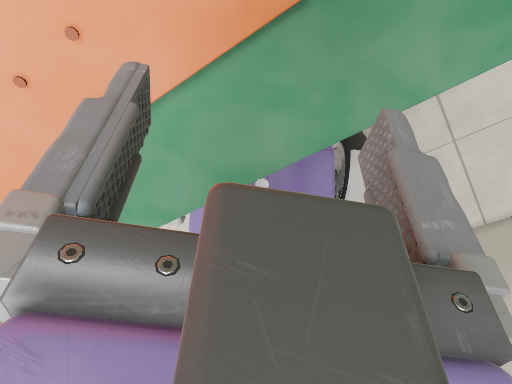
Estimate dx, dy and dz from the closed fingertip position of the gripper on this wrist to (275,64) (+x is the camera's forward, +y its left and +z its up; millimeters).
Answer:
(75, -9, 48)

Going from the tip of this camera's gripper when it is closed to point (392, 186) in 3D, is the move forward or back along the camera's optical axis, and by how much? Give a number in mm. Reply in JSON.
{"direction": "back", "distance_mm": 26}

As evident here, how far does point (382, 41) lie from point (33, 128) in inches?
9.73

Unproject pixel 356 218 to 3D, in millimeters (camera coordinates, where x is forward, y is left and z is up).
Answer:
(56, -16, -4)

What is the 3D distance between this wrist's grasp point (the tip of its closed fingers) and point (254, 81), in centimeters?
9.3

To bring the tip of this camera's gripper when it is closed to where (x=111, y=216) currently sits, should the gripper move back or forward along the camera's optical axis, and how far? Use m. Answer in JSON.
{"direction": "back", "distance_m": 0.040}

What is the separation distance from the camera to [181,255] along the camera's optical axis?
0.07 metres

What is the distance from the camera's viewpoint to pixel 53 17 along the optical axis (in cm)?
20.6

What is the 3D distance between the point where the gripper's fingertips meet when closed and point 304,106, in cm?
10.5

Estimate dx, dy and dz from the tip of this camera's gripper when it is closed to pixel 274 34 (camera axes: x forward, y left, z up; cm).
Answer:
(6.2, -0.8, 6.2)

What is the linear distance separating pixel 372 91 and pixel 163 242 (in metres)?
0.21

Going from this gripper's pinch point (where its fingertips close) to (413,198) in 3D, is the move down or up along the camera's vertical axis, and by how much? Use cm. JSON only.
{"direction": "down", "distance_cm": 3.5}

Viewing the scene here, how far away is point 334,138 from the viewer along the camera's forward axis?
0.885 ft

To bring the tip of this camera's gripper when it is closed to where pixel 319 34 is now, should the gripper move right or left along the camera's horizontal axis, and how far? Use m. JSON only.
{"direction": "right", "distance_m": 0.035}

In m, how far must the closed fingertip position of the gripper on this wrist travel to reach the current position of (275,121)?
0.11

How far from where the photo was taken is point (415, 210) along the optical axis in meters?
0.11

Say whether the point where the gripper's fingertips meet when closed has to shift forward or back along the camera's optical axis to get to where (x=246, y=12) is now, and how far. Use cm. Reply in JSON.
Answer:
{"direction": "forward", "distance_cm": 4.6}

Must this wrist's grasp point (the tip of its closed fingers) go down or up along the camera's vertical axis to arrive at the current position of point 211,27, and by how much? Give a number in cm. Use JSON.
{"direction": "up", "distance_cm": 6.2}

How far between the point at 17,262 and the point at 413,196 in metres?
0.11

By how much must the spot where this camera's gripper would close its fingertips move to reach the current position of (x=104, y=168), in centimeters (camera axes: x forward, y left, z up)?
(-5.6, 4.5, -2.7)
